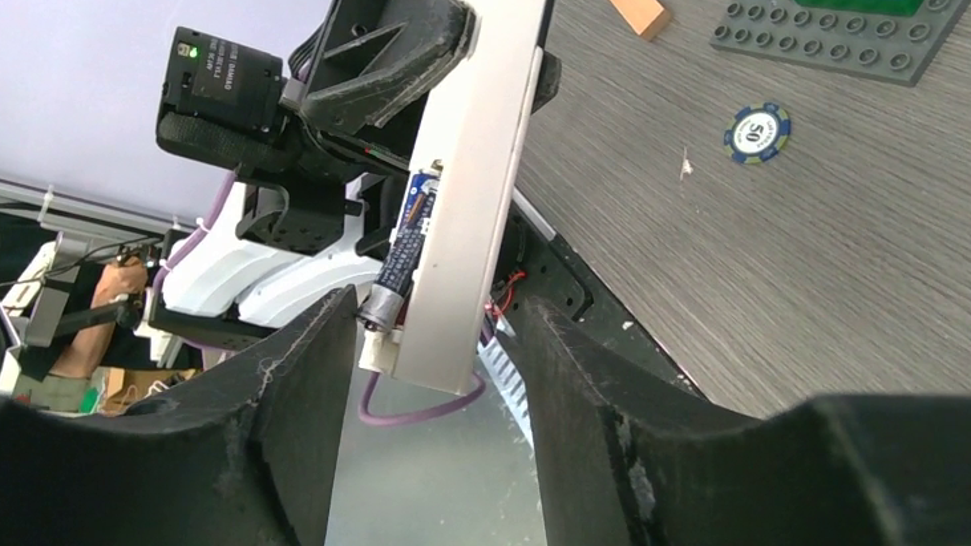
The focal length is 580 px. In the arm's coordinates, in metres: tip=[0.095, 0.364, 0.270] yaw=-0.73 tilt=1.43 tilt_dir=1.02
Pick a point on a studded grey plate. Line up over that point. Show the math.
Studded grey plate: pixel (877, 47)
Where the gripper would land: (436, 307)
Offset right in the image ≈ 0.076 m
Offset up in the image ≈ 0.182 m
Image right, in the arm's axes = (cos(yaw), sin(yaw)) = (cos(-0.73), sin(-0.73)) = (0.745, -0.667)
Image up, in the arm's axes = (-sin(yaw), cos(yaw)) = (0.667, 0.745)
Move = offset right * image right + offset up * image up = 0.076 * (0.745, -0.667) + 0.182 * (0.667, 0.745) = (0.178, 0.085) m
Target = tip + move = (0.095, 0.364) + (0.178, 0.085) = (0.273, 0.449) m
Length of the move = sqrt(0.178^2 + 0.085^2) = 0.197 m
Lined up to begin with (within 0.02 m)? 0.197 >= 0.02, so no
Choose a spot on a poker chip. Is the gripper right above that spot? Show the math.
Poker chip: pixel (756, 137)
Where the gripper would land: (436, 307)
Offset right in the image ≈ 0.003 m
Offset up in the image ≈ 0.166 m
Image right, in the arm's axes = (cos(yaw), sin(yaw)) = (cos(-0.73), sin(-0.73)) = (0.745, -0.667)
Image up, in the arm's axes = (-sin(yaw), cos(yaw)) = (0.667, 0.745)
Move = offset right * image right + offset up * image up = 0.003 * (0.745, -0.667) + 0.166 * (0.667, 0.745) = (0.113, 0.122) m
Target = tip + move = (0.095, 0.364) + (0.113, 0.122) = (0.208, 0.486) m
Length of the move = sqrt(0.113^2 + 0.122^2) = 0.166 m
Lined up (within 0.02 m)? 0.166 >= 0.02, so no
